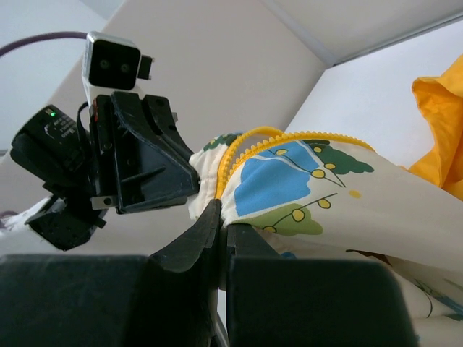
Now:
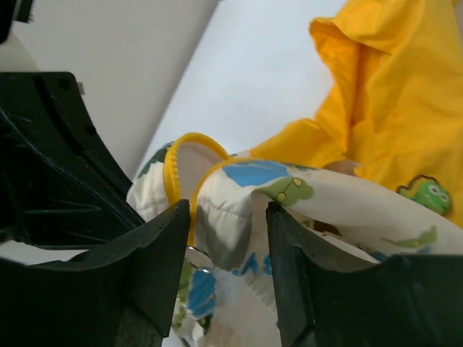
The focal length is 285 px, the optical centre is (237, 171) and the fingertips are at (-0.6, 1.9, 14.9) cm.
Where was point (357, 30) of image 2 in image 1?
[461, 88]
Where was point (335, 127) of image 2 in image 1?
[429, 176]
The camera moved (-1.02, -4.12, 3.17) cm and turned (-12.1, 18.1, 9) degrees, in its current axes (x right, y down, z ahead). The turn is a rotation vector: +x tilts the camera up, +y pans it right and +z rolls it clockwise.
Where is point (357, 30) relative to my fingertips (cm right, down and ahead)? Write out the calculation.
Match in image 1: (461, 88)
Lens distortion: too large to triangulate
Depth by eye ≈ 30.4 cm
Right of the camera ≈ 12.9 cm
Down from the camera ≈ -15.2 cm
From the fingertips = (right, down, depth) − fingertips = (12.9, -15.2, 30.4) − (-0.6, 1.9, 14.9) = (13.5, -17.1, 15.5) cm
Between the fingers? no
